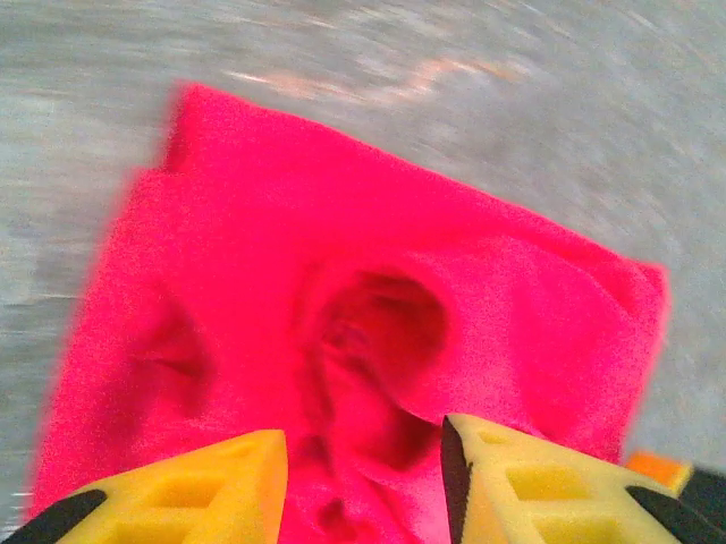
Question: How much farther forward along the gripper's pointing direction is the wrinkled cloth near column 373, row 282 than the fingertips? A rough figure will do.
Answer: Approx. 10 centimeters

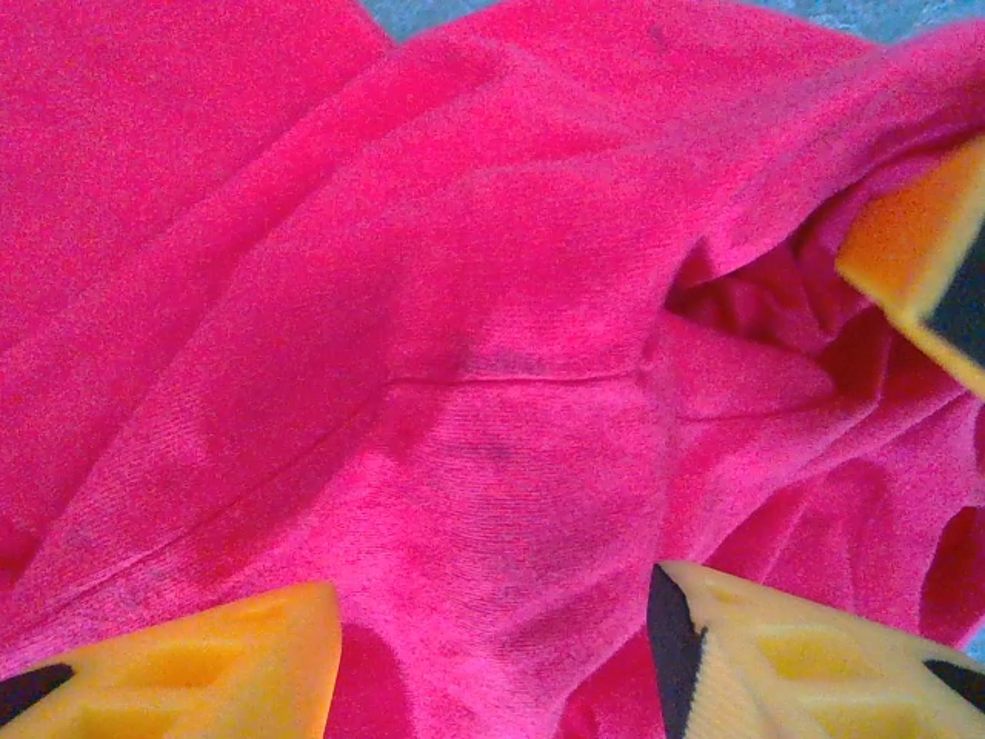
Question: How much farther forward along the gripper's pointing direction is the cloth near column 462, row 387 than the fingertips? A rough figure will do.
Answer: Approx. 4 centimeters

